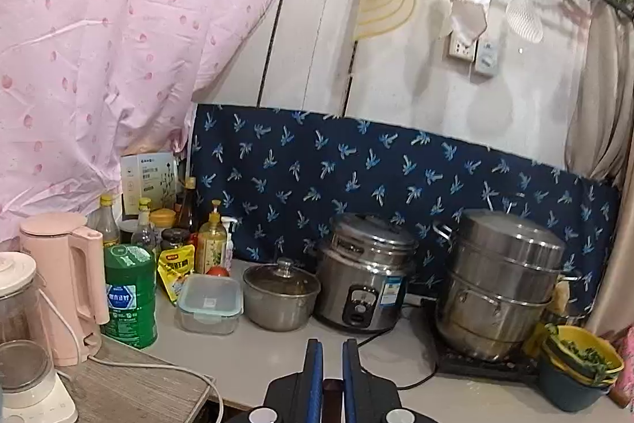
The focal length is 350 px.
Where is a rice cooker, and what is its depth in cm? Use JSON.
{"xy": [364, 271], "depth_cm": 80.9}
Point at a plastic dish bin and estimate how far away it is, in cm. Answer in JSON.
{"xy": [211, 300], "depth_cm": 75.3}
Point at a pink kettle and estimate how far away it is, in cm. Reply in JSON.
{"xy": [65, 248], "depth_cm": 42.9}
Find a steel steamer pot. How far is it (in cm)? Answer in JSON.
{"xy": [504, 261], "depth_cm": 68.2}
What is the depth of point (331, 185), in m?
1.045
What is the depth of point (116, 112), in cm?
67.9
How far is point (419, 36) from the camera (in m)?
0.976
